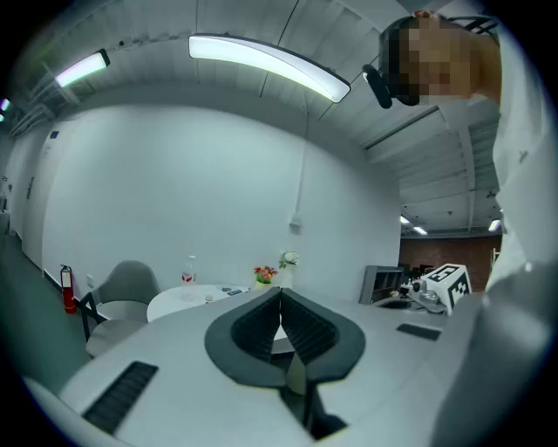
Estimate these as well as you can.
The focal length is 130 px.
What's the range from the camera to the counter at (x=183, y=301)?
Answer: 51.1 centimetres.
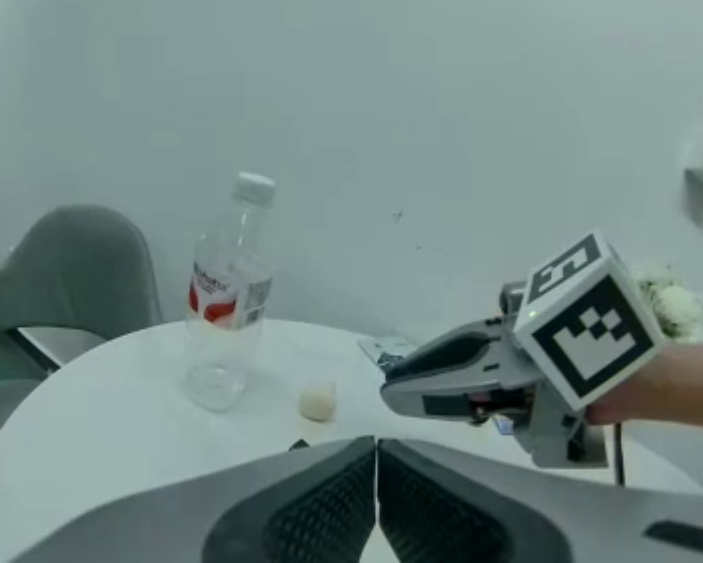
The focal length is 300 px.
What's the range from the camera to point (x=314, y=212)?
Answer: 53.3 centimetres.
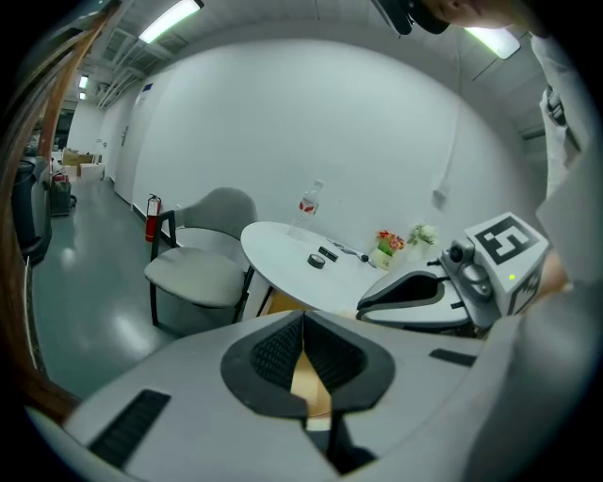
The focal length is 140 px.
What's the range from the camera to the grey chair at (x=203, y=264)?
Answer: 62.9 centimetres.
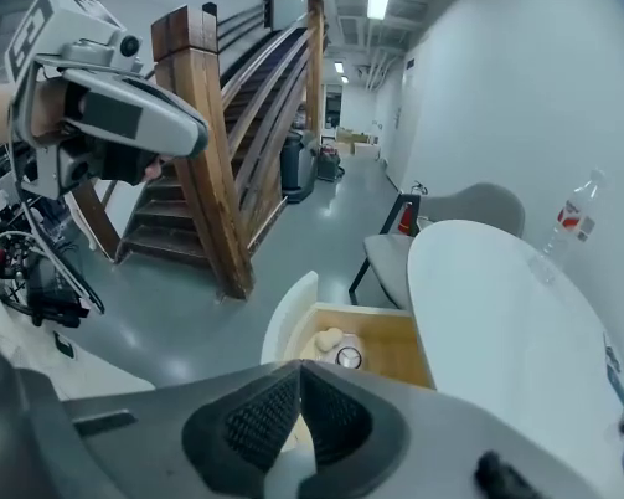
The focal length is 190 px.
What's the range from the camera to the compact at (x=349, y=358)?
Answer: 33.8 centimetres.
